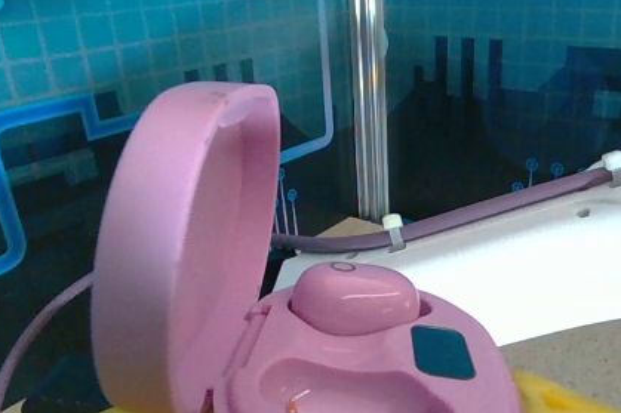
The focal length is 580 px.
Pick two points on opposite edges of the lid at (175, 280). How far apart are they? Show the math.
Actual size ≈ 3.6 cm
Endpoints: (149, 412), (215, 84)
Size in the image = √((215 − 149)² + (412 − 84)²) = 335 px
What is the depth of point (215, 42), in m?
0.703
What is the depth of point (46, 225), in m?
0.587
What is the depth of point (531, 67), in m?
0.761
